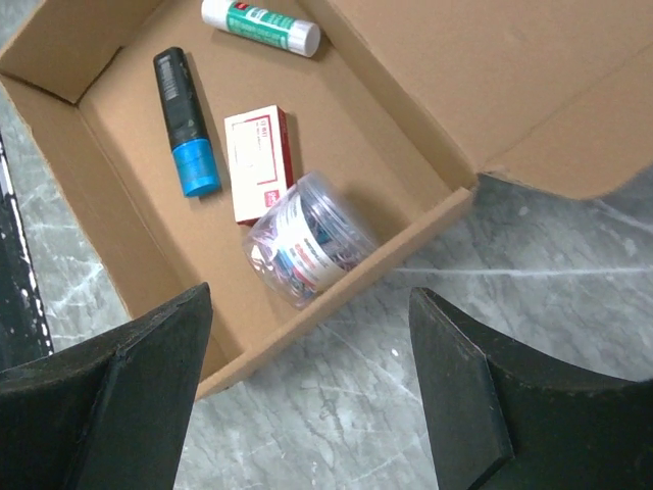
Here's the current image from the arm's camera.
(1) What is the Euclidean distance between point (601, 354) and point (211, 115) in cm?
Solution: About 27.7 cm.
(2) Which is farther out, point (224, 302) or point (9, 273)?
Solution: Point (9, 273).
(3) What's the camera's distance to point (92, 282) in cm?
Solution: About 33.2 cm.
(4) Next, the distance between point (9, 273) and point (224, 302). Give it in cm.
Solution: About 20.1 cm.
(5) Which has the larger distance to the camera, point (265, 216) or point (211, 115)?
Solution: Point (211, 115).
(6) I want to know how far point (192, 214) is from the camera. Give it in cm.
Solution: About 30.5 cm.
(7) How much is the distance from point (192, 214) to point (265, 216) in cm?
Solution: About 8.7 cm.
